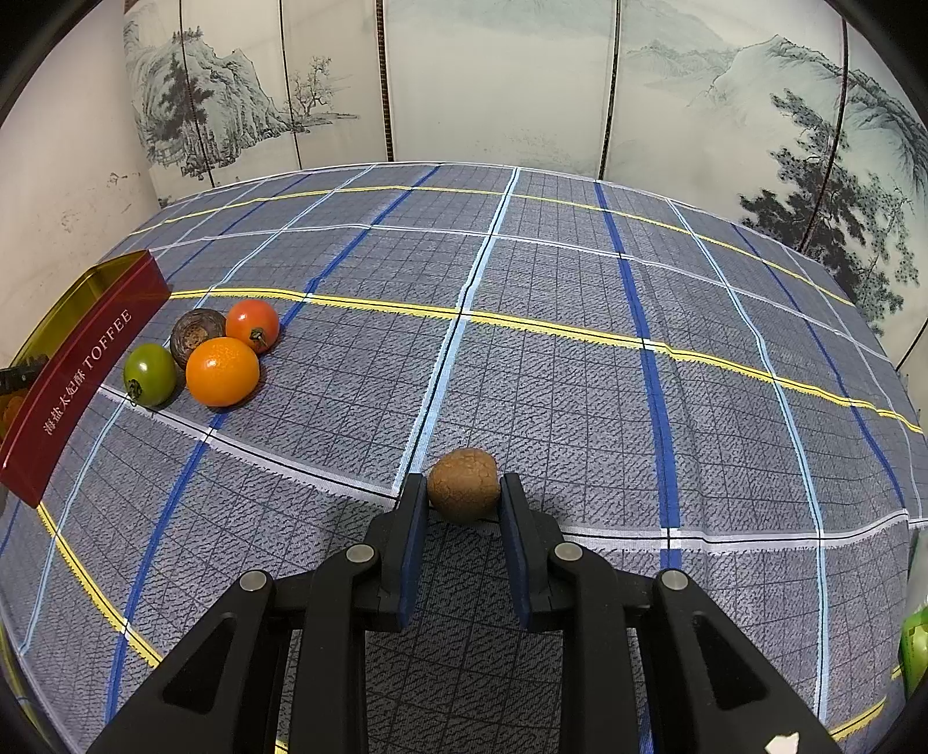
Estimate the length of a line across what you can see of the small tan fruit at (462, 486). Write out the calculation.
Physical size ≈ 2.4 cm
Opposite edges: (457, 449), (468, 522)
Apparent size = √((468 − 457)² + (522 − 449)²) = 74 px
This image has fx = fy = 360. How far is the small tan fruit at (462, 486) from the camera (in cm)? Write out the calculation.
Depth = focal length × physical size / apparent size = 360 × 2.4 / 74 = 11.7 cm
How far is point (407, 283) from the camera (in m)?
0.217
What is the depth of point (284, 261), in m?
0.248
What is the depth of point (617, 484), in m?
0.128
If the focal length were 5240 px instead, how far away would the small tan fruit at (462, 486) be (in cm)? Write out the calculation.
Depth = focal length × physical size / apparent size = 5240 × 2.4 / 74 = 169.9 cm
